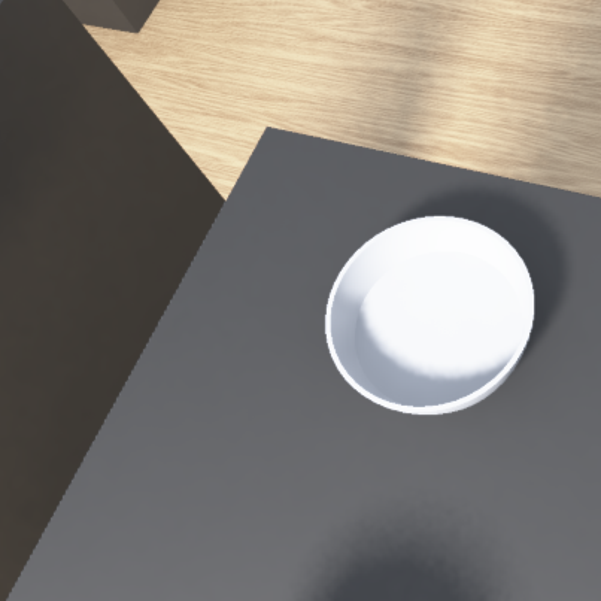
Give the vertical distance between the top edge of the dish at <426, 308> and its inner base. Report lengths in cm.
2.4 cm
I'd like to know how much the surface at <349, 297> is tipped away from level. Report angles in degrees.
74 degrees
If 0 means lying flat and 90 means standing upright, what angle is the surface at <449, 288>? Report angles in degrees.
0 degrees
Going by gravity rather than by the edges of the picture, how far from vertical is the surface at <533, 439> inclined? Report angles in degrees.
90 degrees
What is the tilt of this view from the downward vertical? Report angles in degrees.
33 degrees
